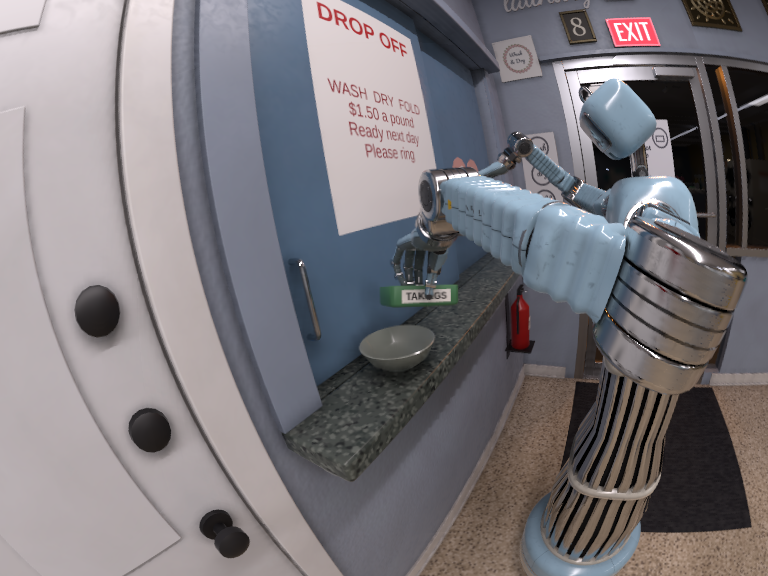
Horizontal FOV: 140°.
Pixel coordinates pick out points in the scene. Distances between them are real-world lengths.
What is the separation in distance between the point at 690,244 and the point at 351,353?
0.610 m

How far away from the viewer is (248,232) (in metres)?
0.396

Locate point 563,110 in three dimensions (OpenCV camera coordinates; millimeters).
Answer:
(1076, -1064, 1457)

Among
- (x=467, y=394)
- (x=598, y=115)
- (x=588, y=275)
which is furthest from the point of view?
(x=467, y=394)

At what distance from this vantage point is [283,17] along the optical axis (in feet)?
1.450

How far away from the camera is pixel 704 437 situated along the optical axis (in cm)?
94.9

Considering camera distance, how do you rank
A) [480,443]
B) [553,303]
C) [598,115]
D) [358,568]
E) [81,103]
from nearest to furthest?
[81,103] < [598,115] < [358,568] < [480,443] < [553,303]

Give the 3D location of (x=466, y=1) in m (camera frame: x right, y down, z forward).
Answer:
(0.522, -1.814, 1.351)

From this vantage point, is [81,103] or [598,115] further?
[598,115]

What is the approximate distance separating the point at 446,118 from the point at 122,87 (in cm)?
113.8

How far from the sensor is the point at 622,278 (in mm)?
149

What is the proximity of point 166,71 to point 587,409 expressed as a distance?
229.0 cm

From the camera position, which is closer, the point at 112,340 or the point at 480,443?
the point at 112,340

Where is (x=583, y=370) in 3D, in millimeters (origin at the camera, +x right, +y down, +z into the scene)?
(1489, 616, 1961)

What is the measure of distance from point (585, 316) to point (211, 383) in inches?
82.95

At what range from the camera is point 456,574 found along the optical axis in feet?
2.811

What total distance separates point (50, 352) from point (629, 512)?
1.194 m

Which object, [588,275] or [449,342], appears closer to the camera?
[588,275]

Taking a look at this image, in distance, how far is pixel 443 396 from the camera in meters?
0.964

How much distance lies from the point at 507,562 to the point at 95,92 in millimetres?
1710

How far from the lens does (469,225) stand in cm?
29.9

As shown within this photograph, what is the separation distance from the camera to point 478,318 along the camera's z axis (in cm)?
76.9

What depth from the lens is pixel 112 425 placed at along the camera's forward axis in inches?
9.84
